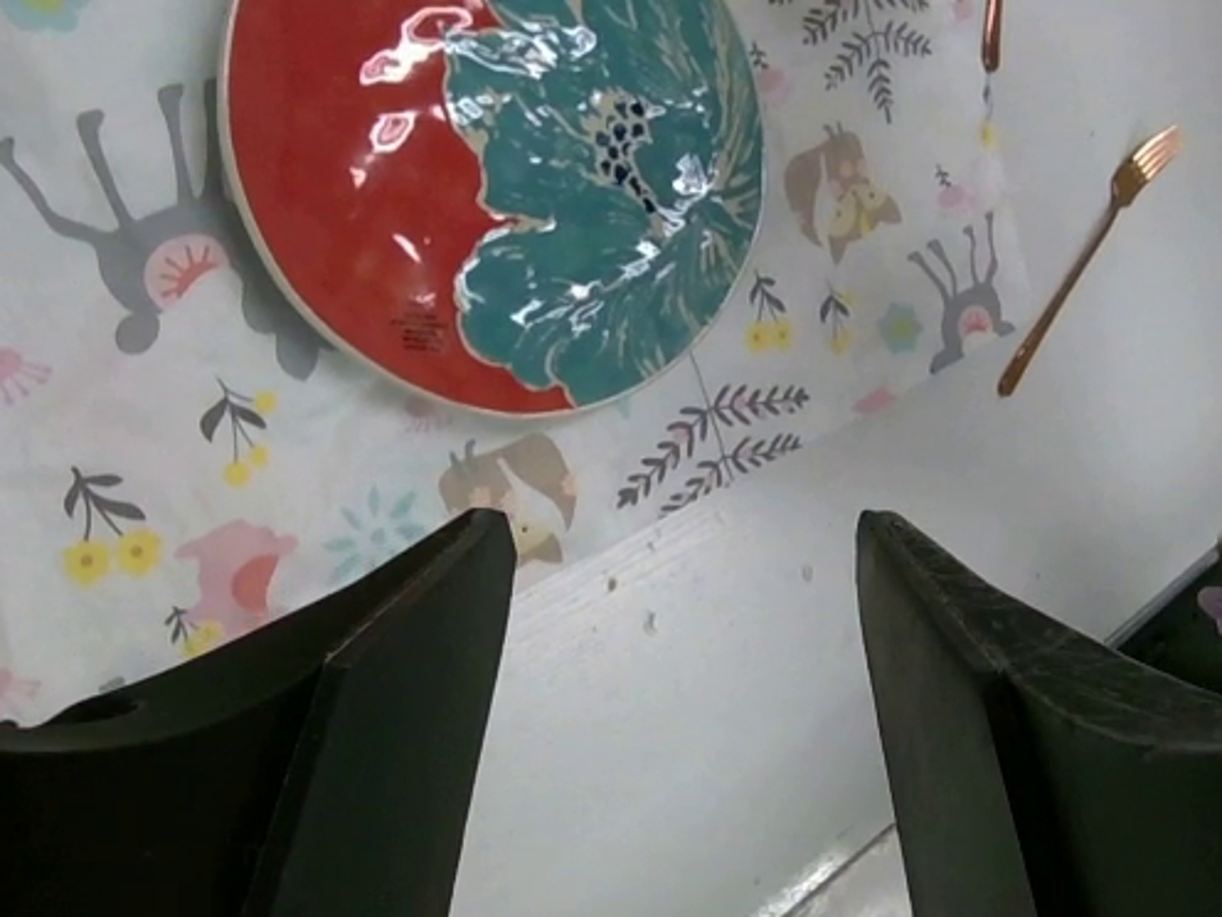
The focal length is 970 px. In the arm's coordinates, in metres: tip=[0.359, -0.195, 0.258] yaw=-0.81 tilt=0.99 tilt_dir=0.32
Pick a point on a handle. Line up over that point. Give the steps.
Handle: at (1013, 373)
Going straight down, the gripper lands at: (346, 454)
Error right in the picture ≈ 0.366 m
Error up in the picture ≈ 0.030 m
Picture right, in the arm's axes = (cos(yaw), sin(yaw)) = (cos(-0.81), sin(-0.81)) = (0.689, -0.724)
Picture up, in the arm's axes = (-sin(yaw), cos(yaw)) = (0.724, 0.689)
Move = error right * picture right + error up * picture up = 0.366 * (0.689, -0.724) + 0.030 * (0.724, 0.689) = (0.274, -0.244) m
Target = tip + move = (0.359, -0.195) + (0.274, -0.244) = (0.633, -0.439) m
Length of the move = sqrt(0.274^2 + (-0.244)^2) = 0.367 m
Lined up already (within 0.02 m)? 0.367 >= 0.02, so no
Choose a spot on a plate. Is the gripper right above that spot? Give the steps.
Plate: at (493, 136)
Going straight down, the gripper lands at: (346, 454)
Error right in the picture ≈ 0.054 m
Error up in the picture ≈ 0.119 m
Picture right, in the arm's axes = (cos(yaw), sin(yaw)) = (cos(-0.81), sin(-0.81)) = (0.689, -0.724)
Picture up, in the arm's axes = (-sin(yaw), cos(yaw)) = (0.724, 0.689)
Move = error right * picture right + error up * picture up = 0.054 * (0.689, -0.724) + 0.119 * (0.724, 0.689) = (0.123, 0.043) m
Target = tip + move = (0.359, -0.195) + (0.123, 0.043) = (0.482, -0.152) m
Length of the move = sqrt(0.123^2 + 0.043^2) = 0.130 m
Lined up (within 0.02 m)? 0.130 >= 0.02, so no
